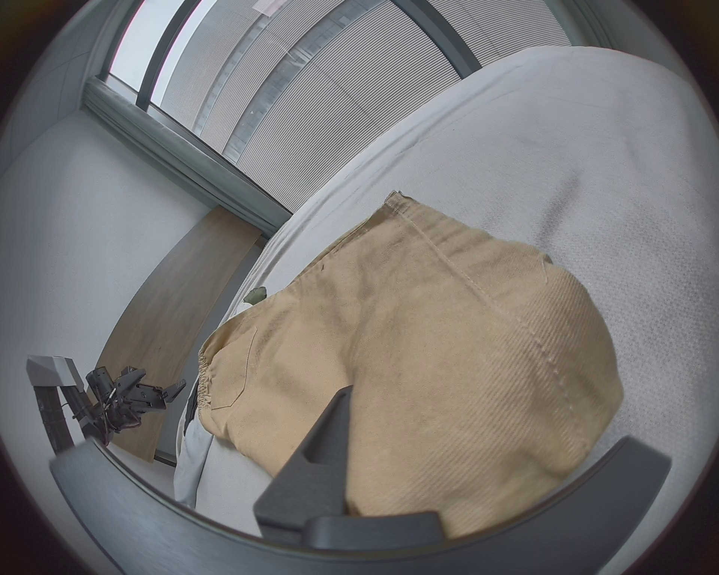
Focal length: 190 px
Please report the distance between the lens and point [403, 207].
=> About 20.5 centimeters.
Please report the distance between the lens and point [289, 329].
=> About 22.5 centimeters.
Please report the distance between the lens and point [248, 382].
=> About 20.8 centimeters.
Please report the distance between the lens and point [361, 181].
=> About 40.1 centimeters.
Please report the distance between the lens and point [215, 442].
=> About 24.7 centimeters.
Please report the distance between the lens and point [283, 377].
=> About 16.3 centimeters.
